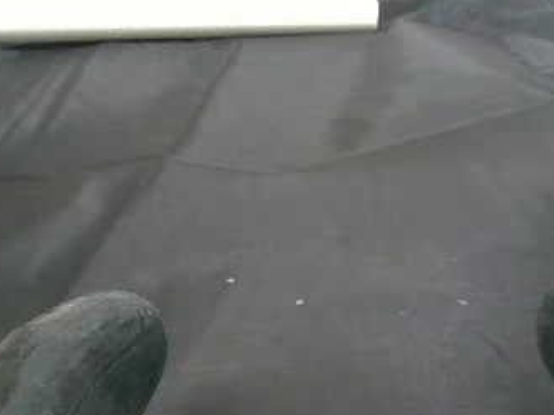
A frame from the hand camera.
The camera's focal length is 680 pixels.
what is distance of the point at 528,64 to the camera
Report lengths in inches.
14.8 in.
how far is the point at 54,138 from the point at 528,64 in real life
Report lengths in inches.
10.0 in.
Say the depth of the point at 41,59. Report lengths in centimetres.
46.6 cm.
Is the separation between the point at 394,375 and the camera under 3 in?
No.
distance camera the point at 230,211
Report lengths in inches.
9.5 in.
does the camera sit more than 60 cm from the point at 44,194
No.
